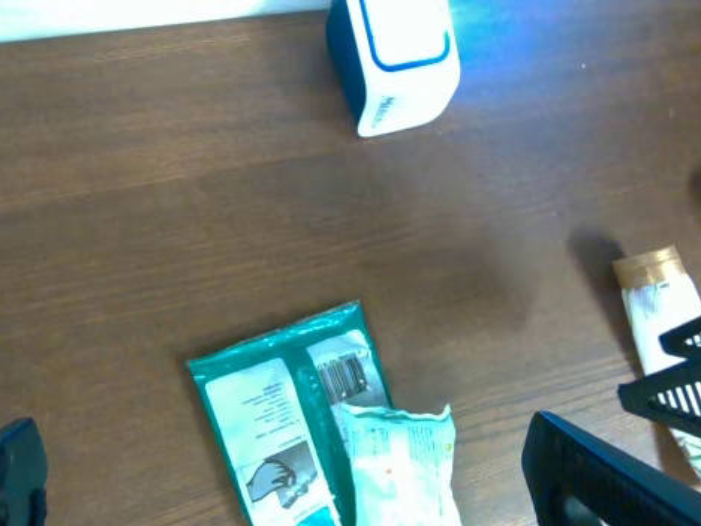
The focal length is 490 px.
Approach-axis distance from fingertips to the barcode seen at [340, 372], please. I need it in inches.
8.9

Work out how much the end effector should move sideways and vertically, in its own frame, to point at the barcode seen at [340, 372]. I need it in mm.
right: 40, down: 158

